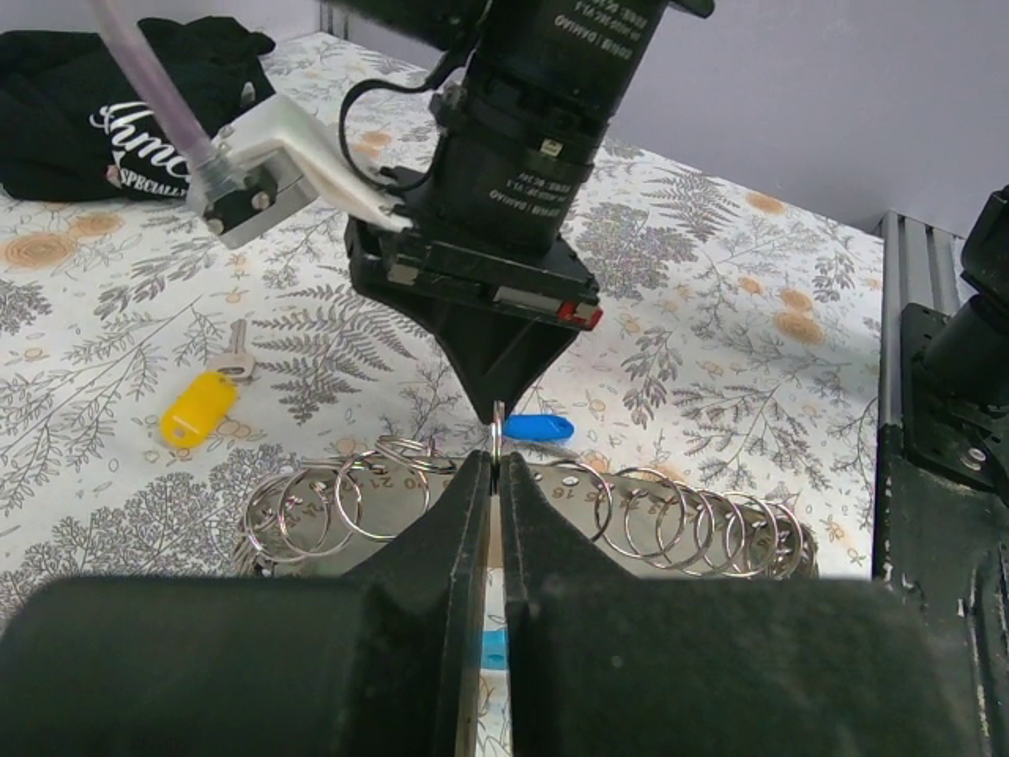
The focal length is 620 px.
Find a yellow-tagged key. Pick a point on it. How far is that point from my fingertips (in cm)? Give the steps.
Where the fingertips would meet: at (492, 463), depth ~ 14.9 cm
Yellow-tagged key: at (205, 402), depth ~ 30.7 cm
Forward = object depth - fingertip depth = 30.7 - 14.9 = 15.8 cm
Right of the fingertips ~ -14.9 cm
Down from the fingertips ~ -1.0 cm
Straight-line distance = sqrt(forward**2 + right**2 + down**2) = sqrt(15.8**2 + (-14.9)**2 + (-1.0)**2) = 21.7 cm
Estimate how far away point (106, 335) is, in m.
0.340
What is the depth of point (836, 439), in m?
0.387
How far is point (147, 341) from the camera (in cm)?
34.3
